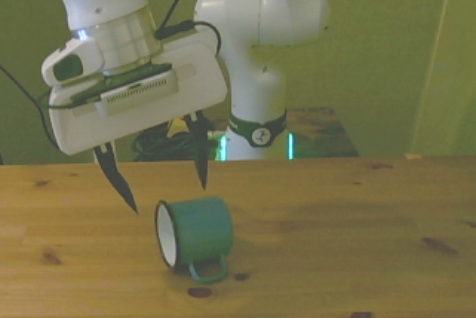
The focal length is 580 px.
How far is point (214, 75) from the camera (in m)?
0.636
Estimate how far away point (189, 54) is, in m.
0.623
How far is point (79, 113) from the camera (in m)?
0.629
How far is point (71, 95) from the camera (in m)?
0.616
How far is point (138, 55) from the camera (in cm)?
59.2
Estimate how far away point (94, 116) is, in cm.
63.3
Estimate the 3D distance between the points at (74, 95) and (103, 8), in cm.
9.8
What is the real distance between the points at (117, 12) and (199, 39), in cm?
9.8
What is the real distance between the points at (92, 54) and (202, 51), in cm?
12.0
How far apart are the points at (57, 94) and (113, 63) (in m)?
0.070
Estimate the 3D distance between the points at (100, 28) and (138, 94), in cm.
8.6
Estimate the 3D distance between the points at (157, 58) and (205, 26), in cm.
6.5
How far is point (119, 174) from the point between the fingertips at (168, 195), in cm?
7.0
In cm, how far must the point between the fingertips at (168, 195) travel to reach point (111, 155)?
9.0
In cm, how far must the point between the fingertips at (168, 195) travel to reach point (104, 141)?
10.7
